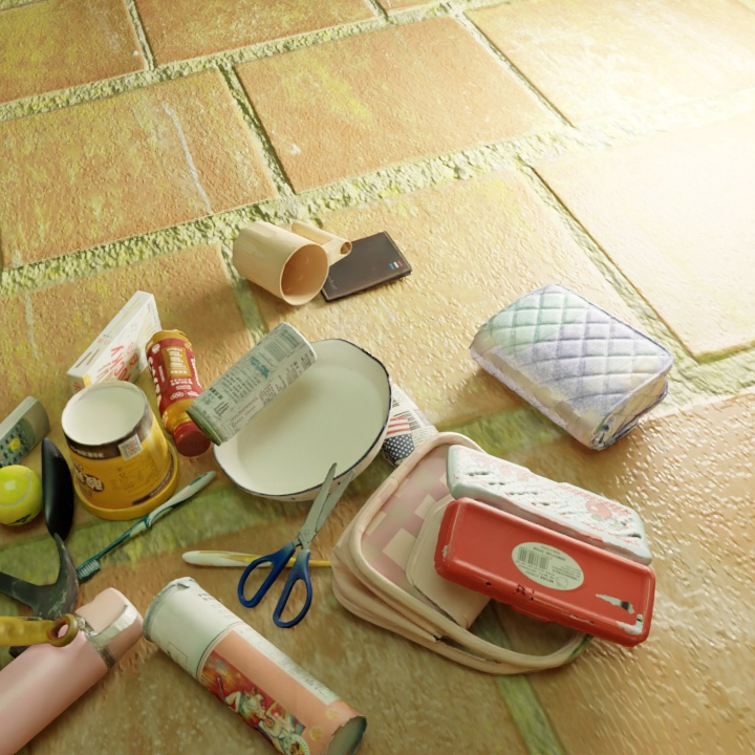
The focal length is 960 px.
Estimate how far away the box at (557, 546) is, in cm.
87.0
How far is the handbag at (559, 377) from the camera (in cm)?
106.4
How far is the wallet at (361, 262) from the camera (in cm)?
128.0
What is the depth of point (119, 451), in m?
0.985
